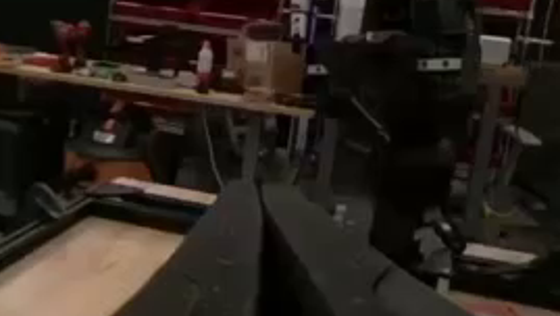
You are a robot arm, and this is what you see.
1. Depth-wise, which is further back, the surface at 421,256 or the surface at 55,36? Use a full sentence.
Out of the surface at 421,256 and the surface at 55,36, the one further from the camera is the surface at 55,36.
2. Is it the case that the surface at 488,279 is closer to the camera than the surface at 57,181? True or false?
True.
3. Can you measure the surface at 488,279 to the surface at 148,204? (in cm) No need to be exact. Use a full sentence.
Going straight from the surface at 488,279 to the surface at 148,204 covers 40 cm.
